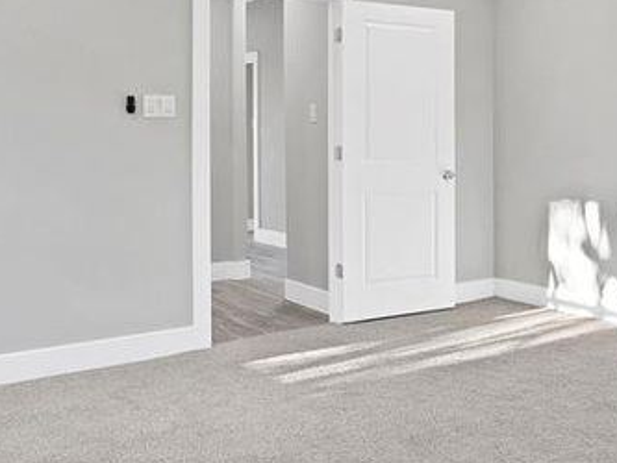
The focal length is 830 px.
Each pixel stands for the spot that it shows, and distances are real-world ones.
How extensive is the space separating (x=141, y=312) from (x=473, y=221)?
98.7 inches

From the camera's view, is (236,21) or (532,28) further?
(236,21)

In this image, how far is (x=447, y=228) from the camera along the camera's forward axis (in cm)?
574

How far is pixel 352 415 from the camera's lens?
12.0ft

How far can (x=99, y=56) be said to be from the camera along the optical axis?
4.49m

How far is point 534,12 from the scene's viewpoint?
5582mm

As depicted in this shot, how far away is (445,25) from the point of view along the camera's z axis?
18.6ft

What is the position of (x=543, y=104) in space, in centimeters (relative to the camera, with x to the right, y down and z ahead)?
(165, -89, 559)

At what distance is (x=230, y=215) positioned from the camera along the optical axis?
7612 mm

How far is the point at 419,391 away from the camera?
394cm

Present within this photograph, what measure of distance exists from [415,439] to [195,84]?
2.40 m

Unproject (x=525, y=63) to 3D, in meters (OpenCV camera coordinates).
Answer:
(1.56, -1.20, 5.71)

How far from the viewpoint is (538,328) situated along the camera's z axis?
5.08m

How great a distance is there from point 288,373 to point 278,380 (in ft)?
0.45

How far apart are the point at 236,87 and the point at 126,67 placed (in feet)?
11.2

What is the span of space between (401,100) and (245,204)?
3.04m

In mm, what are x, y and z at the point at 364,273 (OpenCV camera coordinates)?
(385, 258, 5447)

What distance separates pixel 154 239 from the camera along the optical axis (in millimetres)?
4722

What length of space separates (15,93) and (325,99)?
7.01 feet
